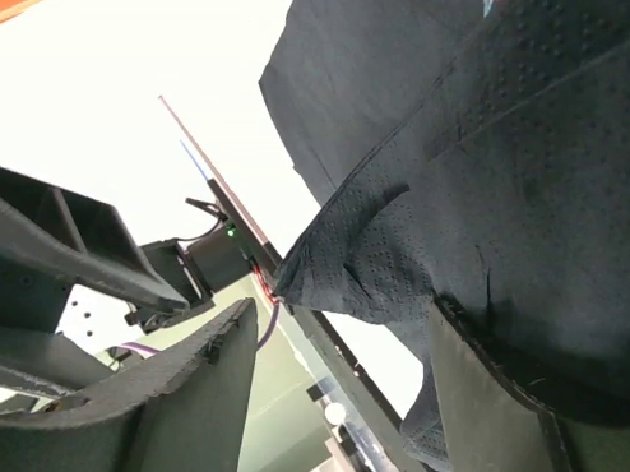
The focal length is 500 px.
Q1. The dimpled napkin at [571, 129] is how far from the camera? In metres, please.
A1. Its depth is about 0.064 m.

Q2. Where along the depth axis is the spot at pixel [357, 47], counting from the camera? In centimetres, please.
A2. I'd say 10.9 cm.

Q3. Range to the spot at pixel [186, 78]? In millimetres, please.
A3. Somewhere near 390 mm.

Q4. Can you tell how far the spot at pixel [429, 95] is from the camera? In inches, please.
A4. It's roughly 3.6 in from the lens.

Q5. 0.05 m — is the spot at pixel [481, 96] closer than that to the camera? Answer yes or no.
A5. no

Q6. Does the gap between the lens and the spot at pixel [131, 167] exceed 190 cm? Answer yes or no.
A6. no

